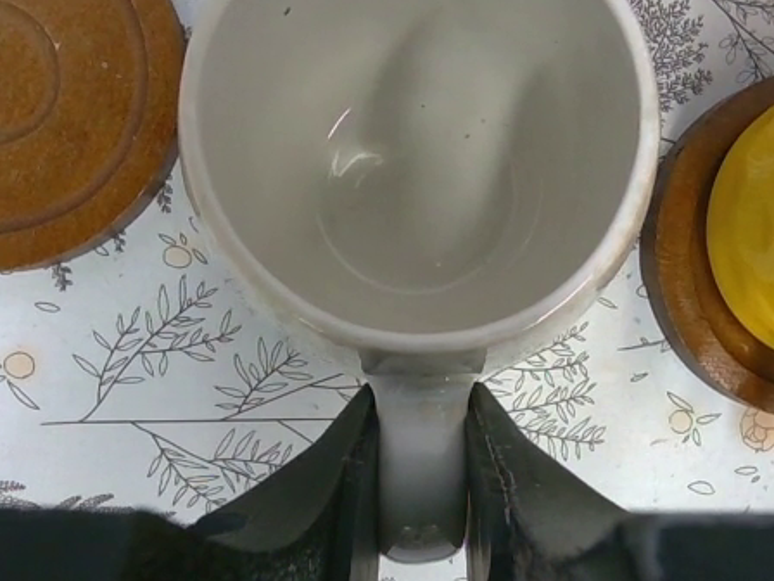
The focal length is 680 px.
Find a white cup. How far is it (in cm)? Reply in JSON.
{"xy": [418, 109], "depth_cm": 15.4}
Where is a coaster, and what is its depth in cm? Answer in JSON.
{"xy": [28, 47], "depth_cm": 18.6}
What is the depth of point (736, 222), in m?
0.182
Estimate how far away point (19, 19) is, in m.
0.185
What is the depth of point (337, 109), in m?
0.150
